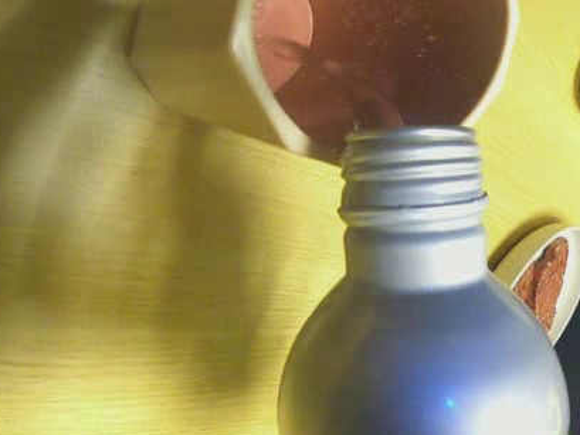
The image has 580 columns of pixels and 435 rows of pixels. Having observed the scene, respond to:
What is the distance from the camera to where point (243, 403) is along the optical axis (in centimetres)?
29.6

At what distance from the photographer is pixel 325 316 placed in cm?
8.8

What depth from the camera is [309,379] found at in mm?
83

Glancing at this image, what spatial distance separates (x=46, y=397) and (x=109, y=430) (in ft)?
0.171

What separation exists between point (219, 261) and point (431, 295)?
0.191m

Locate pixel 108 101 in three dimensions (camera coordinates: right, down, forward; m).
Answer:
(-0.088, -0.066, 0.201)

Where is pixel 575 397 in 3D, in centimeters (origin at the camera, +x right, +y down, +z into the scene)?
(41.5, 29.7, 53.9)

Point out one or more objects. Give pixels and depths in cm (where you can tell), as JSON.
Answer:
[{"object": "cream cup", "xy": [350, 23]}, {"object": "silver bottle", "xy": [421, 391], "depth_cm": 6.9}, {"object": "small white dish", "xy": [545, 278], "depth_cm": 41.3}]

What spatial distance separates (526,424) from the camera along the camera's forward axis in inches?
2.60

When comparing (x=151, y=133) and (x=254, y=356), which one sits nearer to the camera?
(x=151, y=133)

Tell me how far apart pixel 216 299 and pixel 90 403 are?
0.106m

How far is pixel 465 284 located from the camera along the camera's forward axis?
0.080m

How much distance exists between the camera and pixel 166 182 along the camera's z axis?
0.753 feet

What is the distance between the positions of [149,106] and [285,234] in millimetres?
119

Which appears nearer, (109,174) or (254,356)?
(109,174)

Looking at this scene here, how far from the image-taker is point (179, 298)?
252mm

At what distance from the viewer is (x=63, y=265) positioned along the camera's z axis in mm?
213
